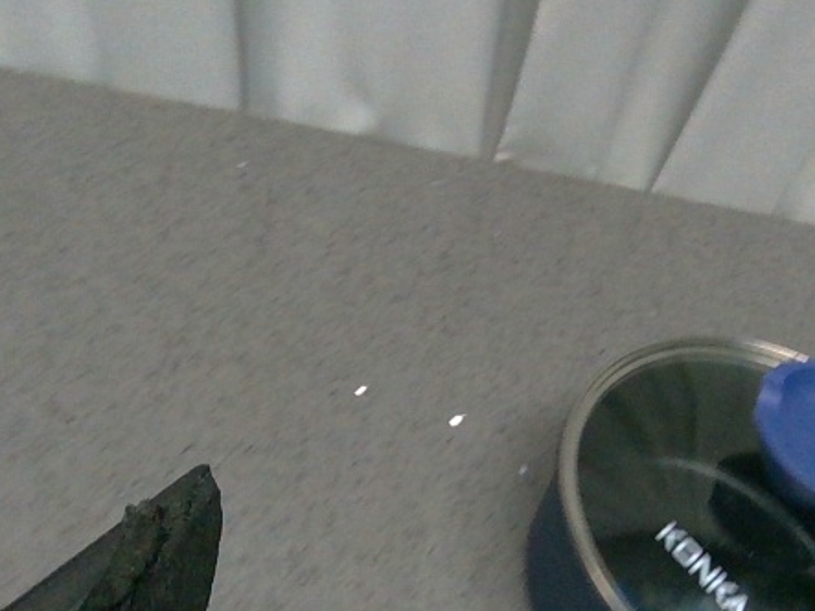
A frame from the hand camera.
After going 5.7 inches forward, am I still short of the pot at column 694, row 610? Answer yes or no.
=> No
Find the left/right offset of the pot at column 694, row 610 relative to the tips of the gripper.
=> 2.7 inches to the right
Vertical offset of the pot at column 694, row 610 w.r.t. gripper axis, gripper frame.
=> 4.8 inches down
